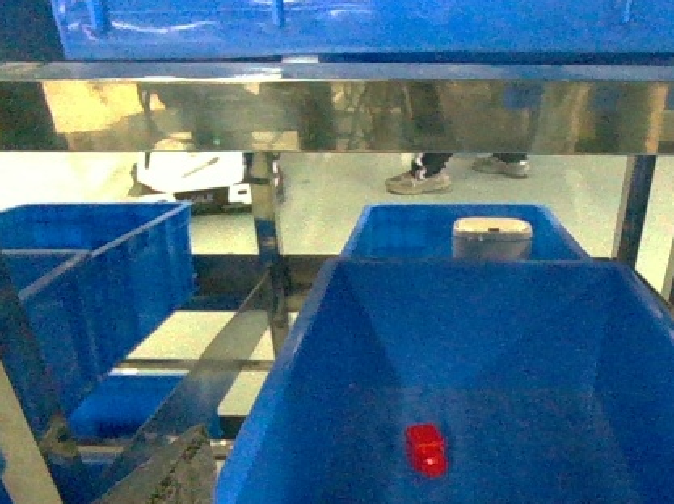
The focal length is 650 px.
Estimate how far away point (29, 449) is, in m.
0.46
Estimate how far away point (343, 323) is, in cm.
72.5
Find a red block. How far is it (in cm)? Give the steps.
Location: (424, 448)
Edge pixels: (424, 423), (429, 478)
Size in the image = √((429 - 424)² + (478 - 423)²) = 55 px
Actual size ≈ 5.6 cm
Distance = focal length · actual size / size in the image = 650 · 5.6 / 55 = 66.2 cm
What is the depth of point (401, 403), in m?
0.79
